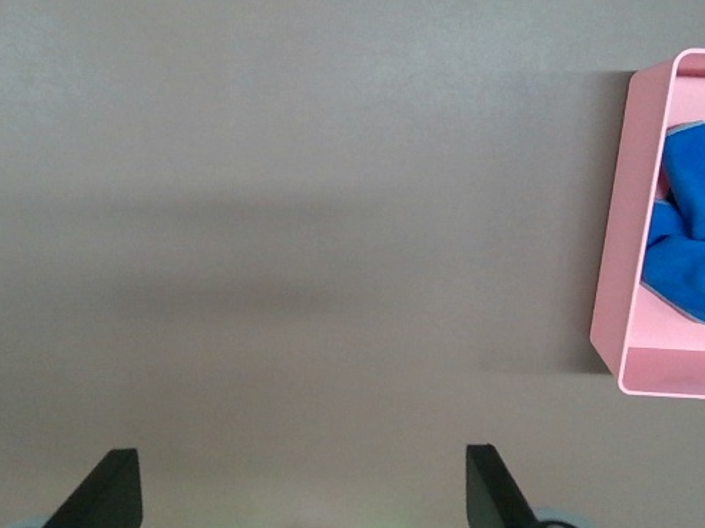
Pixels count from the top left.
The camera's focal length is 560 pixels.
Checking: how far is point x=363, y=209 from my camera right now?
roughly 24.0 inches

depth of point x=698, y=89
roughly 22.3 inches

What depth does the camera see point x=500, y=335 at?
roughly 25.3 inches

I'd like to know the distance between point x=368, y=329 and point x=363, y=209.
roughly 5.5 inches

